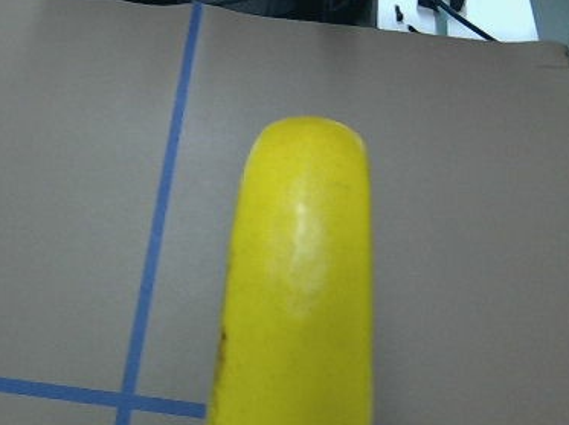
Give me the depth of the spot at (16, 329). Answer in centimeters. It's about 49.6 cm away.
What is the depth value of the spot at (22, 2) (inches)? I'd estimate 26.5 in.
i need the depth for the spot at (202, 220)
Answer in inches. It's 22.2 in away.
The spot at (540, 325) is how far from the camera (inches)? That's 21.7 in.
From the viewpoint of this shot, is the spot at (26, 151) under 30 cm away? No.
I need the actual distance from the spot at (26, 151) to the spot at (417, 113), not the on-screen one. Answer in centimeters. approx 34.8 cm
